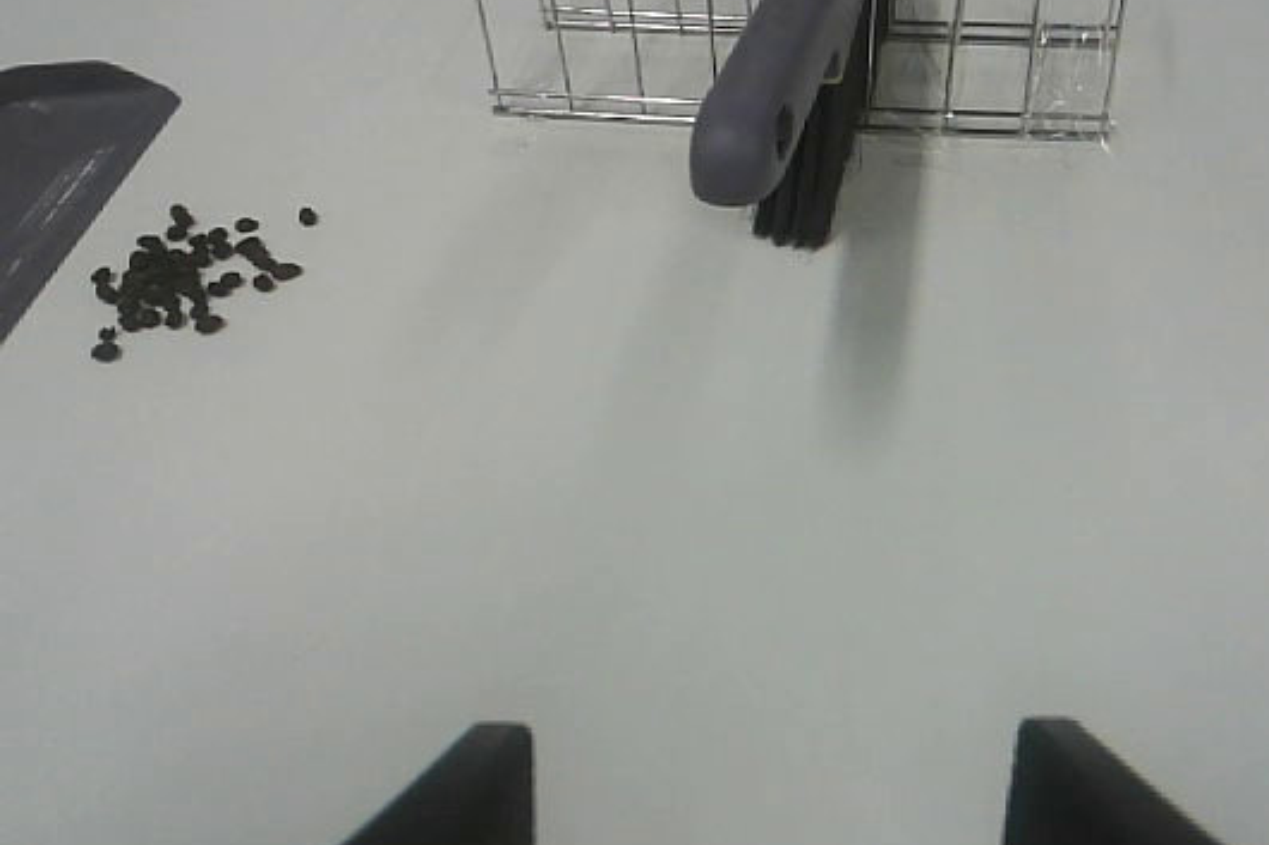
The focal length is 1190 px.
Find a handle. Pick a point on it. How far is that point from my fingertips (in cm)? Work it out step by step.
Where the fingertips would meet: at (768, 806), depth ≈ 12.0 cm
Handle: at (796, 39), depth ≈ 38.8 cm
Ahead = object depth - fingertip depth = 38.8 - 12.0 = 26.8 cm
Right of the fingertips ≈ 0.9 cm
Down from the fingertips ≈ -17.8 cm
Straight-line distance = √(ahead² + right² + down²) = √(26.8² + 0.9² + (-17.8)²) = 32.2 cm
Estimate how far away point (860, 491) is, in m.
0.438
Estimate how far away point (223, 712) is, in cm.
39.4
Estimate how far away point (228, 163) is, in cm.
57.9
